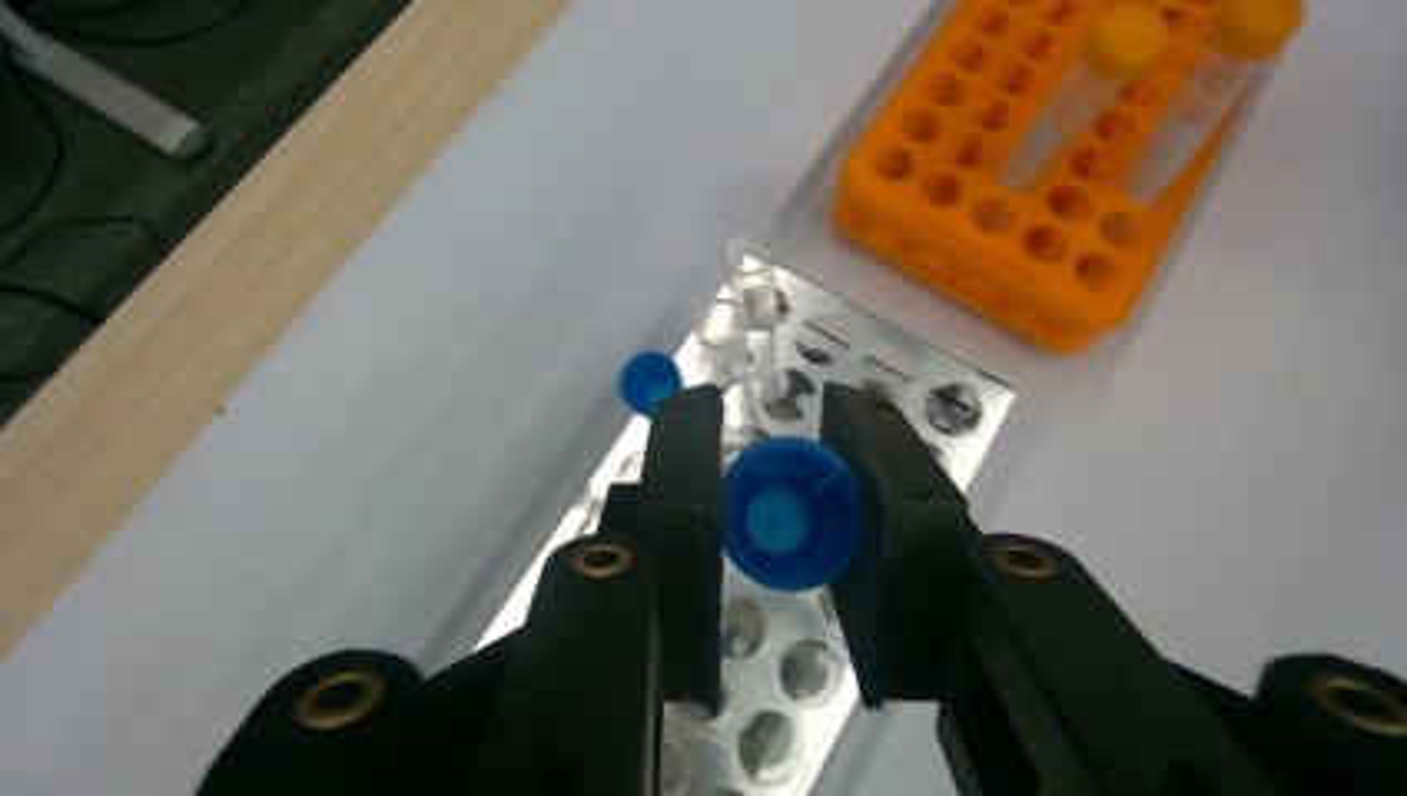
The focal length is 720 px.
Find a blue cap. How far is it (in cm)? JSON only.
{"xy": [788, 489], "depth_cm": 8.7}
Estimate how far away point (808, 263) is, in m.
0.330
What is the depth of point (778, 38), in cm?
37.4
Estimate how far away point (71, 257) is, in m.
1.138
